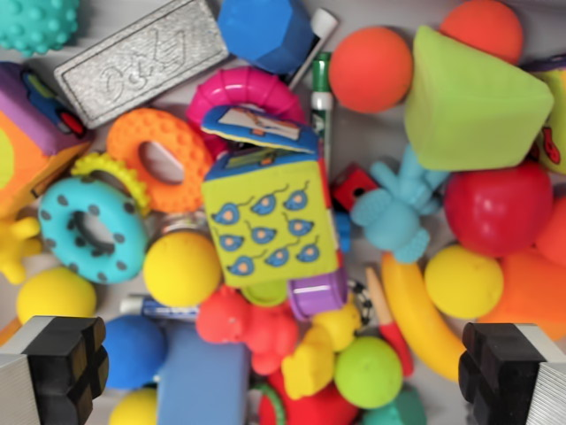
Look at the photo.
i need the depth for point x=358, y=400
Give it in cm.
Roughly 39.5 cm from the viewpoint.
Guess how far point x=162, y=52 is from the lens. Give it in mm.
Looks like 333 mm.
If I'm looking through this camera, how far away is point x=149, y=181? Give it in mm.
Looks like 368 mm.
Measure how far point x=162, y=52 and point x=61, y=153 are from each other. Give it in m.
~0.104 m
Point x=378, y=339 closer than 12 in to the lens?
No.
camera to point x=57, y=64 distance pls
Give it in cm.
35.7 cm, roughly.
